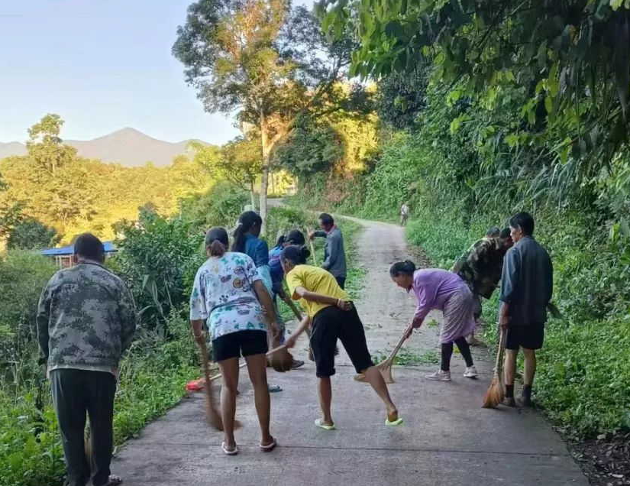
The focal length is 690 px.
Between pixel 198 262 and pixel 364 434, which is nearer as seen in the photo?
pixel 364 434

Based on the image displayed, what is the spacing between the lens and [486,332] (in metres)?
10.5

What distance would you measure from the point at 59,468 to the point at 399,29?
384 cm

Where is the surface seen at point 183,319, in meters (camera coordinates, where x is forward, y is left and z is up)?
(11.48, 2.18, -1.27)

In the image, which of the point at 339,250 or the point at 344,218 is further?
the point at 344,218

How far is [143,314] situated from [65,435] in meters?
7.55

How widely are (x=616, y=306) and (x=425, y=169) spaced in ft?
39.0

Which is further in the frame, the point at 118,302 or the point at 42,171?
the point at 42,171

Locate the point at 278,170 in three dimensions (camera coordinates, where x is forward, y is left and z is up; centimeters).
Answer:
(4504, 238, 475)

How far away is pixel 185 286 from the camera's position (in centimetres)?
1186

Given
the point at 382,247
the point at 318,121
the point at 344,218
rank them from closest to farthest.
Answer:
the point at 382,247
the point at 318,121
the point at 344,218

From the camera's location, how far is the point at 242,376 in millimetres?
8342

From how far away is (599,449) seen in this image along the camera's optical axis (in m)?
5.31

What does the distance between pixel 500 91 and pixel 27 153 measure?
5477 cm

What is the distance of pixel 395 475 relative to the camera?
486cm

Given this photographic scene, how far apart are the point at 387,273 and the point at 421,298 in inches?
450

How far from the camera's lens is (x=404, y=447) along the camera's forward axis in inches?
216

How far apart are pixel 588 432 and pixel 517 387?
4.85 feet

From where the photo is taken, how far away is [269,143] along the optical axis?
32.5 metres

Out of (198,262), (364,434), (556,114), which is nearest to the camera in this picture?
(556,114)

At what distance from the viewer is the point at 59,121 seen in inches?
2090

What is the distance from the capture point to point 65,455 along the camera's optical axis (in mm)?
4684

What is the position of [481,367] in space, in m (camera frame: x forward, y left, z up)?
(8.31, -2.04, -1.53)
